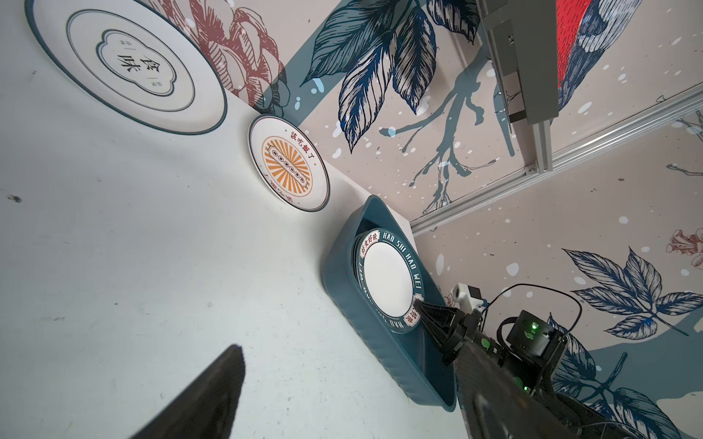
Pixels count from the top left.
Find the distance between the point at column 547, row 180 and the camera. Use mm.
Roughly 698 mm from the viewpoint.

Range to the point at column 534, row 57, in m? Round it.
Roughly 0.27 m from the viewpoint.

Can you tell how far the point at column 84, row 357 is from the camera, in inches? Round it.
Estimated at 7 in.

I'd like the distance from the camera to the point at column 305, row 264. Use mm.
Approximately 384 mm.

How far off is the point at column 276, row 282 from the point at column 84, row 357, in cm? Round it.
18 cm or so.

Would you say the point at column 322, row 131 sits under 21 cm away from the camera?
no

